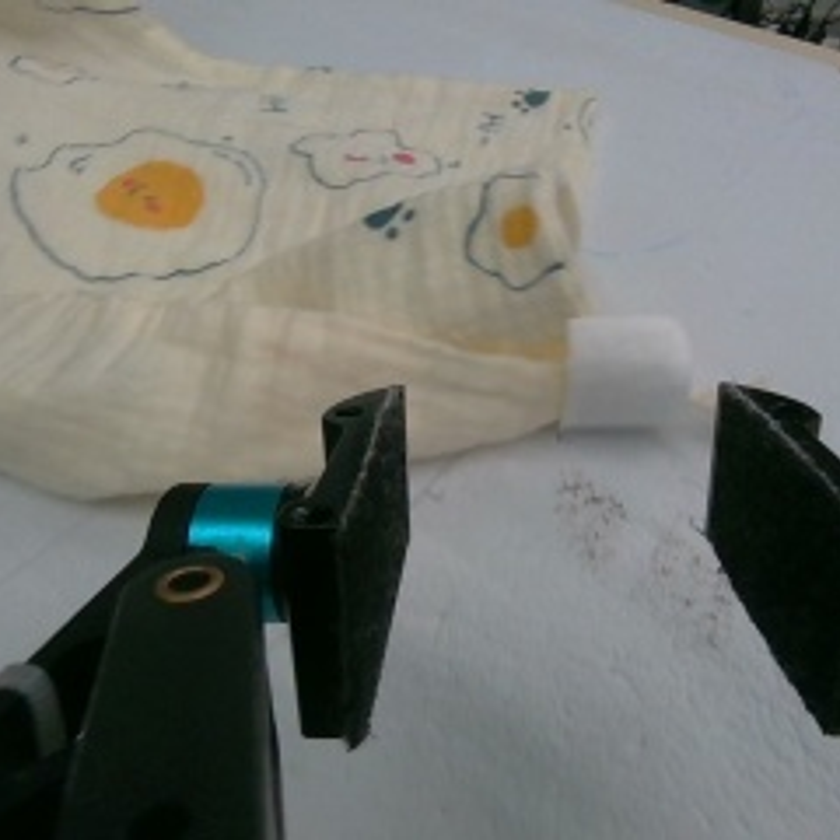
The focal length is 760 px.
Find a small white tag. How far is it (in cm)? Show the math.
Location: (624, 372)
Endpoints: (568, 372), (691, 372)
Apparent size = 691 - 568 = 123 px
Actual size: about 3.1 cm
Depth = focal length * actual size / apparent size = 760 * 3.1 / 123 = 19.2 cm
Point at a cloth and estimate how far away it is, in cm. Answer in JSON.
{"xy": [89, 299], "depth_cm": 20.0}
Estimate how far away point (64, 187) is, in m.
0.260
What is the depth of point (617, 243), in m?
0.260
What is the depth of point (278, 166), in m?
0.278
